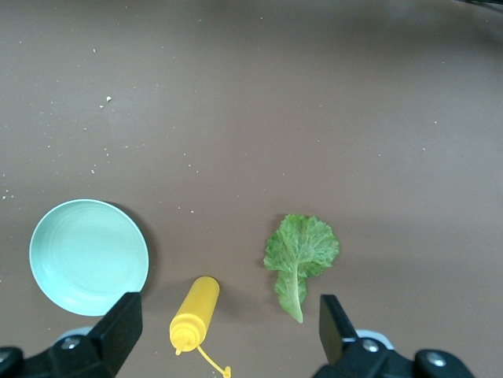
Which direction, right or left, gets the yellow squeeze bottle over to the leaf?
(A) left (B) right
B

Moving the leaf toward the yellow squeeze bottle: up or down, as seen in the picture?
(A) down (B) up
A

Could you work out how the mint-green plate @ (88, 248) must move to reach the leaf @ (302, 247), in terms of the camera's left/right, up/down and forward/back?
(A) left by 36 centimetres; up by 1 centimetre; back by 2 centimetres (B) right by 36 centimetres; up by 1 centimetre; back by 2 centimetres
B

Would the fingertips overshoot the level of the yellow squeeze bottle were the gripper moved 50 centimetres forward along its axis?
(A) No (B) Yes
B

